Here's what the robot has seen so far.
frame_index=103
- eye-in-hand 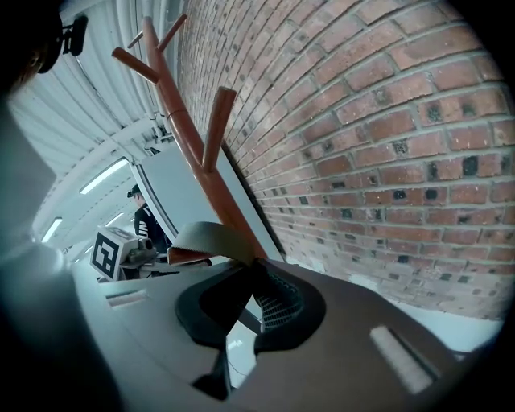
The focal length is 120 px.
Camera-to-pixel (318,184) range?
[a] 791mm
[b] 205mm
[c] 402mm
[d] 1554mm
c

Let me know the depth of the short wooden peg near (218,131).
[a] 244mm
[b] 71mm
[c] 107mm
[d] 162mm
c

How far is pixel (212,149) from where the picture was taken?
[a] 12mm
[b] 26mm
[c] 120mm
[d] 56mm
c

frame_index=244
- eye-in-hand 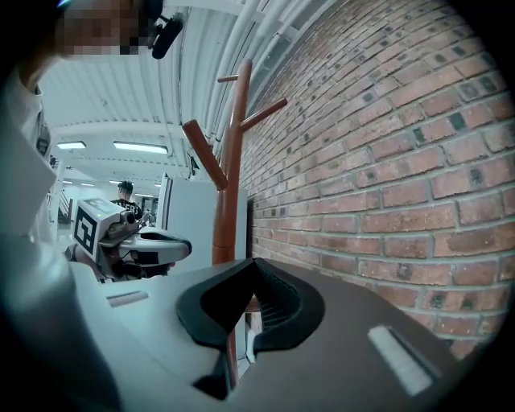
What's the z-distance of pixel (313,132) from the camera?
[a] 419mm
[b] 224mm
a

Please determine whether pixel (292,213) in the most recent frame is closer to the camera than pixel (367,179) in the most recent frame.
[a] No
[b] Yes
a

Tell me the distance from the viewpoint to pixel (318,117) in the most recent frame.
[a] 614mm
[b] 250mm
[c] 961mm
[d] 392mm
d

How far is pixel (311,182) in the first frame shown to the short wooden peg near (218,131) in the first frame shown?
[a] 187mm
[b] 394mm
b

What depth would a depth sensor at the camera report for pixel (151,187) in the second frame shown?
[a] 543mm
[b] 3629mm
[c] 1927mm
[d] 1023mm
b

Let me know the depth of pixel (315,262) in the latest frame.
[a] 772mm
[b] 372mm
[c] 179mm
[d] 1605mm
b

